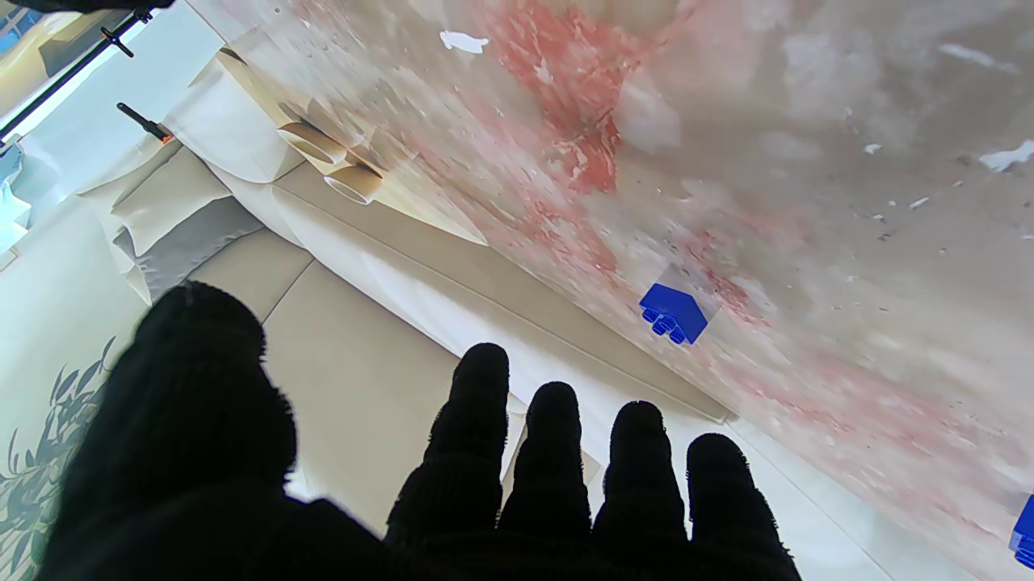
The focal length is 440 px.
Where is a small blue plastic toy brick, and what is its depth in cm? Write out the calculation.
Pixel: (669, 307)
Edges: (642, 299), (702, 329)
Apparent size = sqrt((702 - 642)^2 + (329 - 299)^2) = 67 px
Physical size: about 4.1 cm
Depth = focal length * physical size / apparent size = 440 * 4.1 / 67 = 26.9 cm
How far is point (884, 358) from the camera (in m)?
0.188
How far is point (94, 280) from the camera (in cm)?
71.9
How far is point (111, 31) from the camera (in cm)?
117.2
